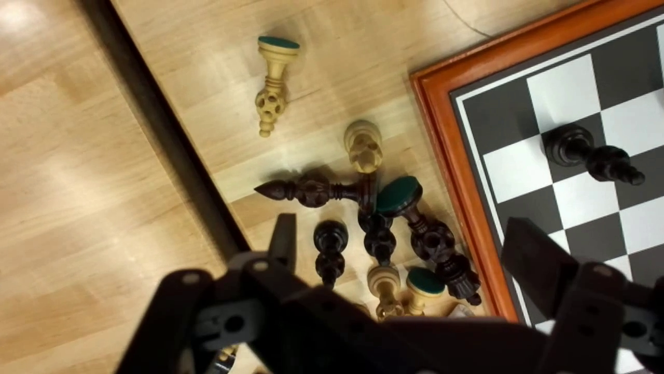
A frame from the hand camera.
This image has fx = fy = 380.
Prompt: Which is at a greater distance from the camera, the point at (x=364, y=64) or the point at (x=194, y=164)?
Options: the point at (x=194, y=164) | the point at (x=364, y=64)
Response: the point at (x=194, y=164)

Prompt: What is the distance between the point at (x=465, y=218) and the point at (x=364, y=64), measured point to point?
Options: 13cm | 9cm
Response: 13cm

Prompt: What's the distance from my viewpoint to the point at (x=465, y=218)?
Options: 41cm | 28cm
Response: 28cm

Prompt: Distance, the point at (x=293, y=21) to the point at (x=85, y=67)?
Options: 15cm | 32cm
Response: 15cm

Prompt: Find the distance between the point at (x=312, y=261) and the camera.
Options: 14cm | 48cm | 21cm | 32cm
Response: 32cm

Prompt: What's the depth to the point at (x=293, y=21)?
Options: 148cm | 82cm | 45cm | 25cm
Response: 25cm

Prompt: Depth reading at the point at (x=85, y=67)?
Options: 27cm | 180cm | 50cm | 95cm
Response: 27cm

